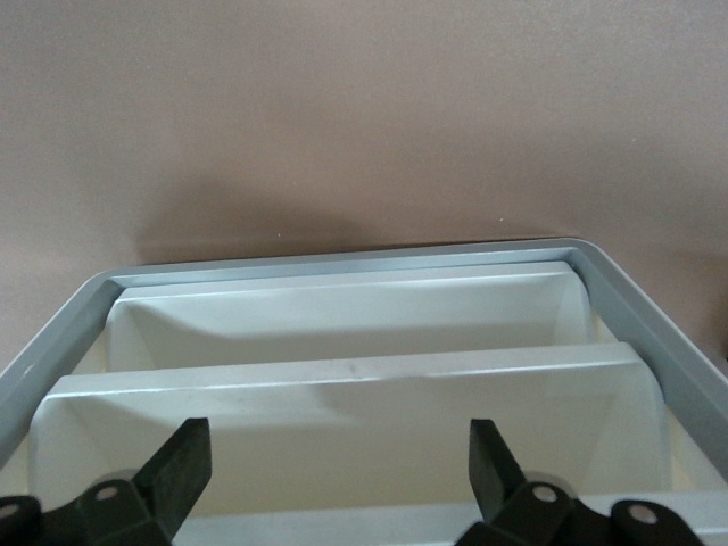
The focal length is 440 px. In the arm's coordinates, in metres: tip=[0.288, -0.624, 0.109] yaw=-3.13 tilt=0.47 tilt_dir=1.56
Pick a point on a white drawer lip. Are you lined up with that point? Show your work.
White drawer lip: pixel (340, 374)
Where the gripper would land: (343, 397)
Offset right in the image ≈ -0.001 m
Offset up in the image ≈ 0.009 m
Image right, in the arm's axes = (cos(yaw), sin(yaw)) = (cos(-3.13), sin(-3.13)) = (-1.000, -0.012)
Image up, in the arm's axes = (-sin(yaw), cos(yaw)) = (0.012, -1.000)
Move = offset right · image right + offset up · image up = -0.001 · (-1.000, -0.012) + 0.009 · (0.012, -1.000) = (0.001, -0.009) m
Goal = tip + move = (0.288, -0.624) + (0.001, -0.009) = (0.289, -0.633) m
Distance to move = √(0.001² + (-0.009)²) = 0.009 m
Lined up (within 0.02 m)? 0.009 < 0.02, so yes
